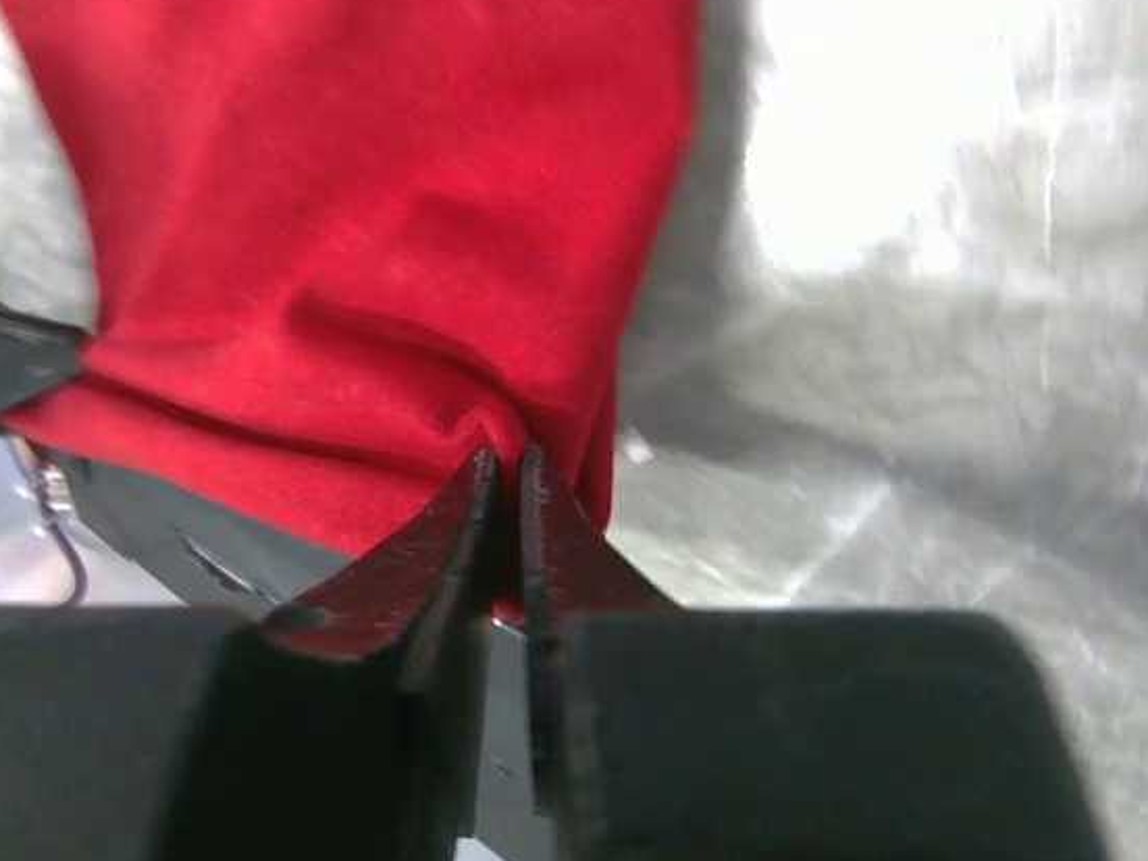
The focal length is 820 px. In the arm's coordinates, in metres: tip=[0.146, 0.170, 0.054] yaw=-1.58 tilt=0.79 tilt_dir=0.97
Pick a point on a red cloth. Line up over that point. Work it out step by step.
Red cloth: at (369, 109)
Spot straight below the gripper: (598, 410)
Gap right in the image ~ -0.075 m
Gap up in the image ~ 0.050 m
Image right, in the arm's axes = (cos(yaw), sin(yaw)) = (cos(-1.58), sin(-1.58)) = (-0.009, -1.000)
Image up, in the arm's axes = (-sin(yaw), cos(yaw)) = (1.000, -0.009)
Move = gap right * image right + gap up * image up = -0.075 * (-0.009, -1.000) + 0.050 * (1.000, -0.009) = (0.051, 0.075) m
Target = tip + move = (0.146, 0.170) + (0.051, 0.075) = (0.197, 0.245) m
Length of the move = sqrt(0.051**2 + 0.075**2) = 0.091 m
Lined up already (within 0.02 m)? 0.091 >= 0.02, so no
